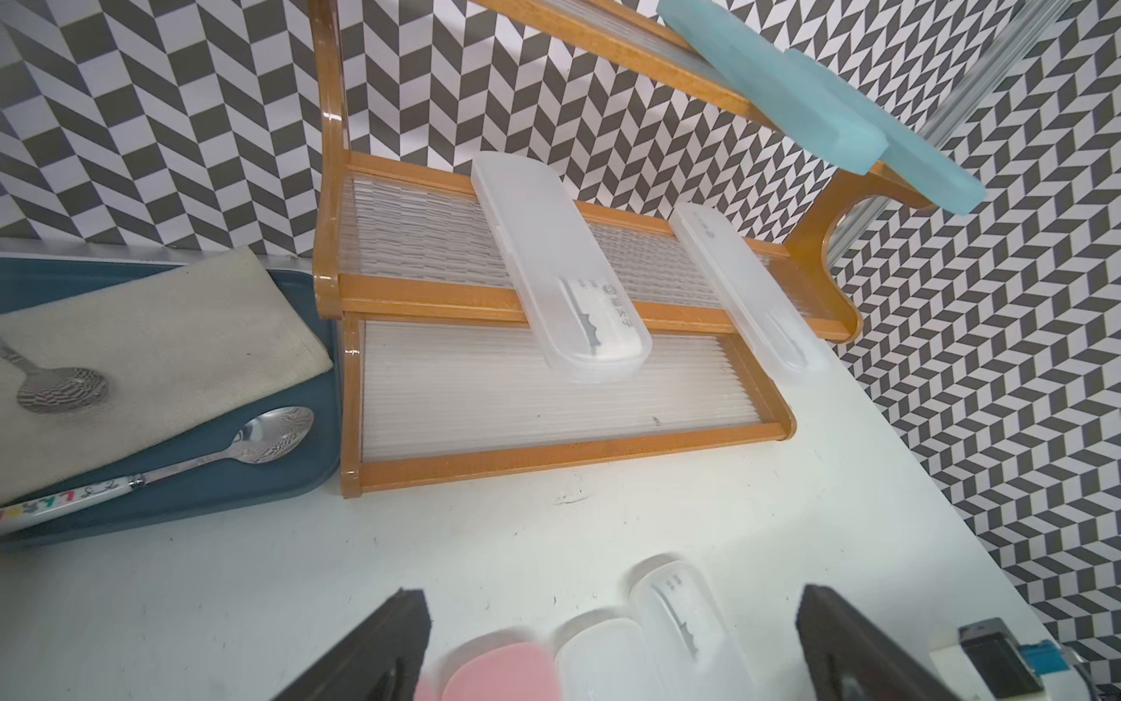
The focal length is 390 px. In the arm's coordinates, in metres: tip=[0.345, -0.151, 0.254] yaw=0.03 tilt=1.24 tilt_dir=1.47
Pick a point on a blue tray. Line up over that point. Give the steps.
Blue tray: at (183, 492)
Where the gripper would land: (463, 699)
Error right in the image ≈ -0.208 m
Error up in the image ≈ 0.097 m
Image right, in the arm's axes = (cos(yaw), sin(yaw)) = (cos(0.03), sin(0.03)) = (1.000, 0.030)
Image up, in the arm's axes = (-sin(yaw), cos(yaw)) = (-0.030, 1.000)
Move = error right * image right + error up * image up = -0.208 * (1.000, 0.030) + 0.097 * (-0.030, 1.000) = (-0.211, 0.091) m
Target = tip + move = (0.345, -0.151) + (-0.211, 0.091) = (0.134, -0.060) m
Distance to move = sqrt((-0.211)^2 + 0.091^2) = 0.230 m
Lined up before the move (within 0.02 m)? 0.230 >= 0.02, so no
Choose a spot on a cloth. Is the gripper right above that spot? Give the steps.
Cloth: at (150, 339)
Where the gripper would land: (463, 699)
Error right in the image ≈ -0.277 m
Error up in the image ≈ 0.192 m
Image right, in the arm's axes = (cos(yaw), sin(yaw)) = (cos(0.03), sin(0.03)) = (1.000, 0.030)
Image up, in the arm's axes = (-sin(yaw), cos(yaw)) = (-0.030, 1.000)
Move = error right * image right + error up * image up = -0.277 * (1.000, 0.030) + 0.192 * (-0.030, 1.000) = (-0.283, 0.184) m
Target = tip + move = (0.345, -0.151) + (-0.283, 0.184) = (0.062, 0.033) m
Distance to move = sqrt((-0.283)^2 + 0.184^2) = 0.338 m
Lined up (within 0.02 m)? 0.338 >= 0.02, so no
